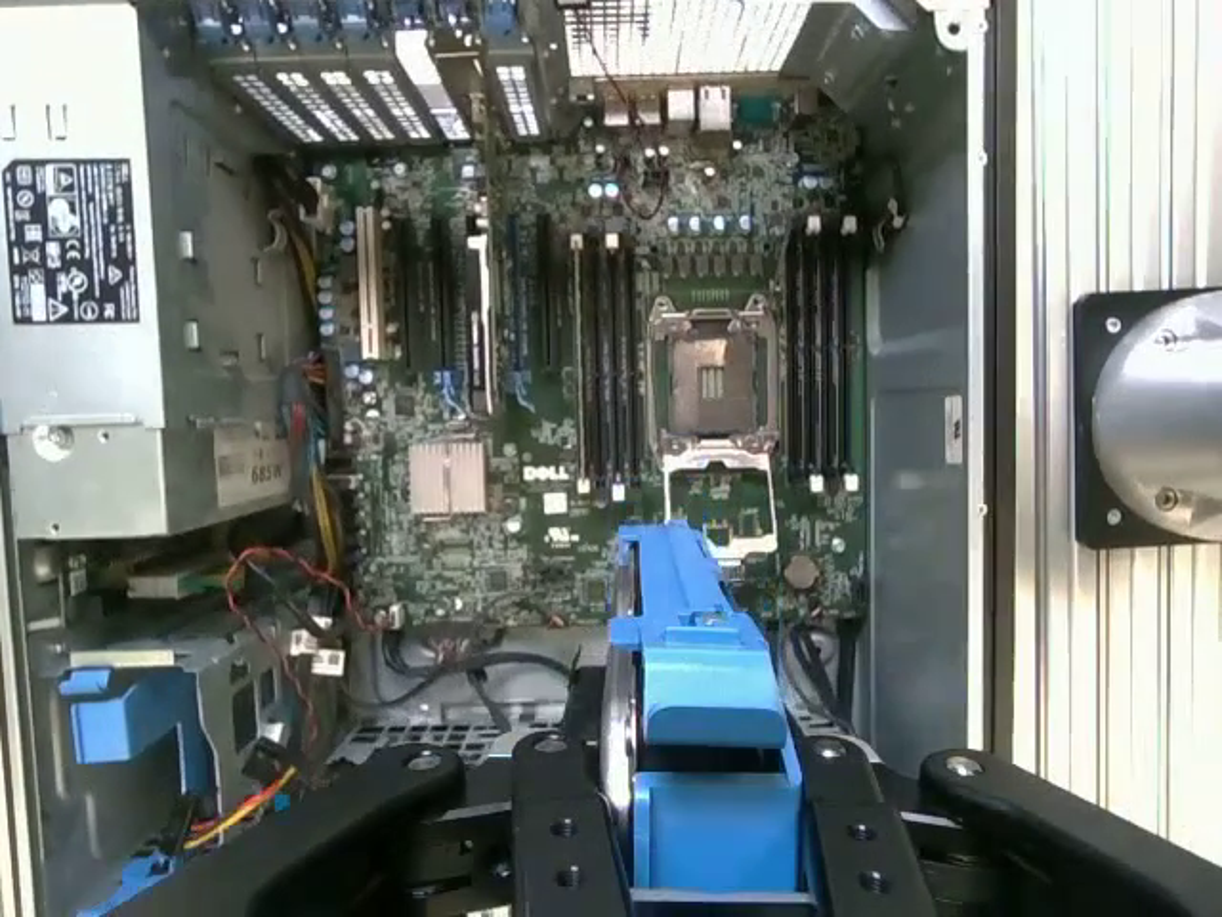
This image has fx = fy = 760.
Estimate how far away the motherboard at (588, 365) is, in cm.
44.7
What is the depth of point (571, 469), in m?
0.451
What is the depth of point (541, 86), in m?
0.370
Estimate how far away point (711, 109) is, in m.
0.407
